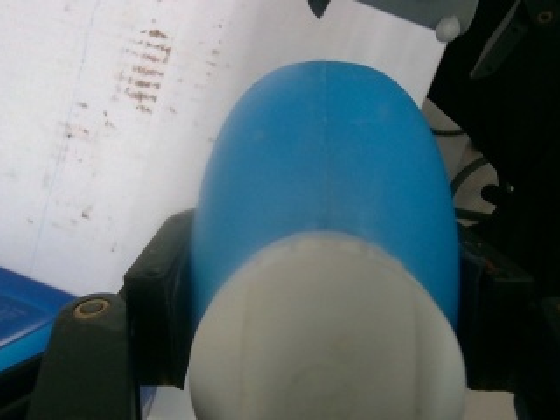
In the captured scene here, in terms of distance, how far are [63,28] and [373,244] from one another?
388mm

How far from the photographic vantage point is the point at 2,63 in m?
0.346

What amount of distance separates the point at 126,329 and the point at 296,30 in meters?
0.318

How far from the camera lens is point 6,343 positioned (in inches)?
10.69

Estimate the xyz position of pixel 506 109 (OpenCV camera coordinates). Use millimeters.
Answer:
(255, -114, 433)

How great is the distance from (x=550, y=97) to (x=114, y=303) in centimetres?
48.5

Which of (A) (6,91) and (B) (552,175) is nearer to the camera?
(A) (6,91)

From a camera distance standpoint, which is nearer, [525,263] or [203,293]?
[203,293]

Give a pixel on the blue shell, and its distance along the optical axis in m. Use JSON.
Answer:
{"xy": [328, 175], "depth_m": 0.064}

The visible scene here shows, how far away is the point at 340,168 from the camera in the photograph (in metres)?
0.064

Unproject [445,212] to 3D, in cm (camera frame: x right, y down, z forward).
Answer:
(3.1, 0.1, 7.3)

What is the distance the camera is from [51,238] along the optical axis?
1.196ft

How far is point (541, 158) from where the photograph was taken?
0.431m

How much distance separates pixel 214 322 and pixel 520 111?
47.9 centimetres

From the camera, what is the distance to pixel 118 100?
0.343m

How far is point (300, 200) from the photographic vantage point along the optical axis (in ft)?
0.208

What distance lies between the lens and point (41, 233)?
14.35 inches

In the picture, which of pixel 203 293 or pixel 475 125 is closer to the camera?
pixel 203 293
